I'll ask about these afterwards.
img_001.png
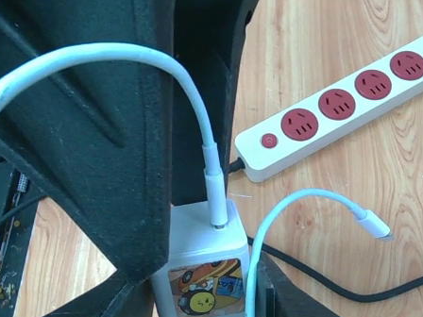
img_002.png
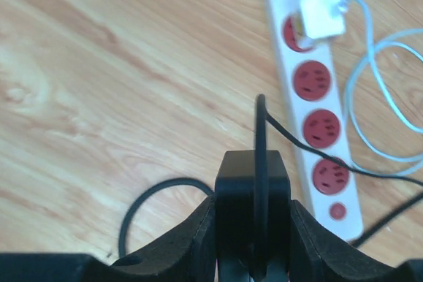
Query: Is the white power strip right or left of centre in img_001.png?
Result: right
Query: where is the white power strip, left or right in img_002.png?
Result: right
